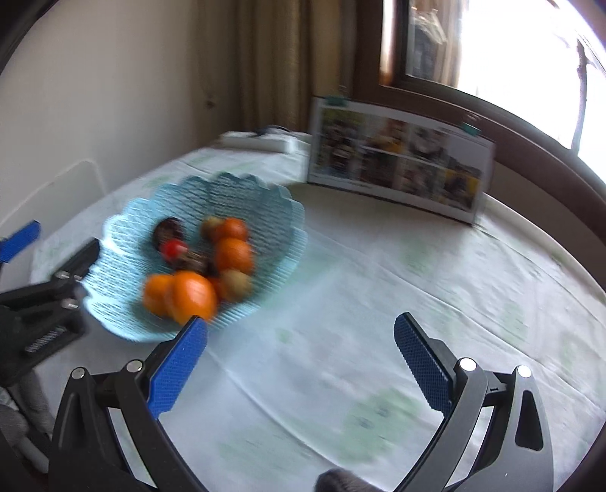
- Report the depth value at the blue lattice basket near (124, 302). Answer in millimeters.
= 163
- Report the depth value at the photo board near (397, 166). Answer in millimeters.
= 309
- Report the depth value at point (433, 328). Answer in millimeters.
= 175
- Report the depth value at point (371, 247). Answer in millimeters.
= 254
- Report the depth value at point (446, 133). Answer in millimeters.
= 262
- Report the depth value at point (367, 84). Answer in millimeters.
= 617
